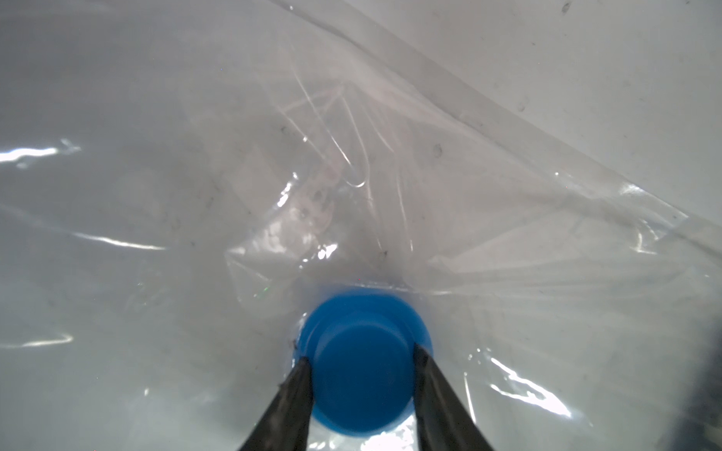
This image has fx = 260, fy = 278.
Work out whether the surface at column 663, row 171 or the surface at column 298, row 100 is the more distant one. surface at column 663, row 171
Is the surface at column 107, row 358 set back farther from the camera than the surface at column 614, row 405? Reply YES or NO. NO.
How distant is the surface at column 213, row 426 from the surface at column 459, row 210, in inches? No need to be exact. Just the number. 5
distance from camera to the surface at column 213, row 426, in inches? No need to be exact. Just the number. 4
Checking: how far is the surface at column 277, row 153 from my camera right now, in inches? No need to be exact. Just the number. 4
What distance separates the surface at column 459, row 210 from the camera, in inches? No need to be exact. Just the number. 4
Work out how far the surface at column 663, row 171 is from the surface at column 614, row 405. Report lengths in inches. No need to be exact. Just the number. 4
